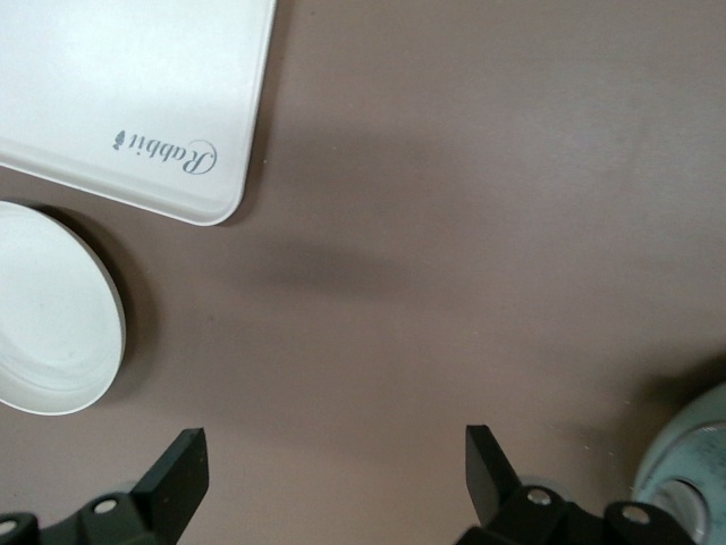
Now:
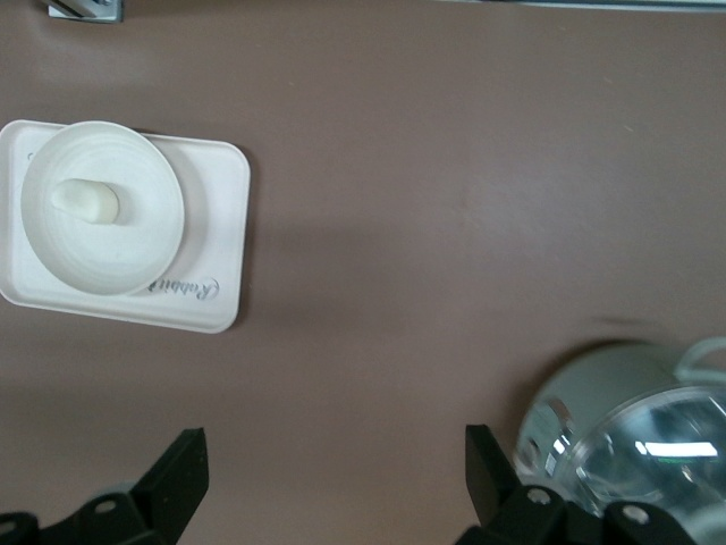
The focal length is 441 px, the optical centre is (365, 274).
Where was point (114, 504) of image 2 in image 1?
on the gripper
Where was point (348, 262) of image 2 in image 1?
[426, 145]
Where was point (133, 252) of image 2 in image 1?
[91, 83]
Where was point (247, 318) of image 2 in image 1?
[255, 212]
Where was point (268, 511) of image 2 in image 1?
[257, 474]
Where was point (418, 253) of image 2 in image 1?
[545, 146]
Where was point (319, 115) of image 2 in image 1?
out of view
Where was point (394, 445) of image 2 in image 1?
[443, 427]
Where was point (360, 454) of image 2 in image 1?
[392, 430]
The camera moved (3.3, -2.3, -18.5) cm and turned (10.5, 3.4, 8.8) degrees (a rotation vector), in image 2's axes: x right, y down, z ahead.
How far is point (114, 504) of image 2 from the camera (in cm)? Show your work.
Match in image 1: it moves with the camera, so can't triangulate
Depth ≈ 10.4 cm
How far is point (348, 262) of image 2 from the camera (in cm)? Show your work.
Match in image 1: (426, 145)
Lens distortion: small
With the camera's turn undone = (426, 145) rotated by (-10.5, -3.4, -8.8) degrees = (384, 224)
Disparity in y = 224 - 262 = -38 px
Pixels from centre = 224 - 274 = -50 px
Depth = (focal length * move down - pixels from centre * move ahead) / disparity = (441 * (-2.3) - (-50) * (-18.5)) / (-38) = (-1014.3 - 925) / (-38) = -1939.3 / (-38) = 51.0 cm
